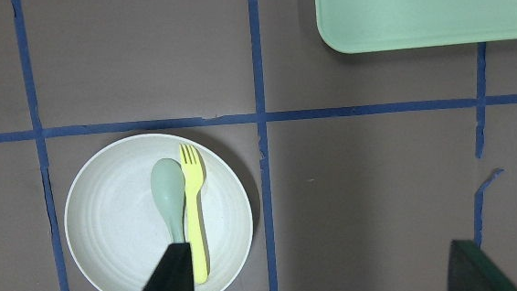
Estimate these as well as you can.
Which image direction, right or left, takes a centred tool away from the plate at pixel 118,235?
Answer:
right
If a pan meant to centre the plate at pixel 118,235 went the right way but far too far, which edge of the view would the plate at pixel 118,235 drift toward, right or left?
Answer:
right
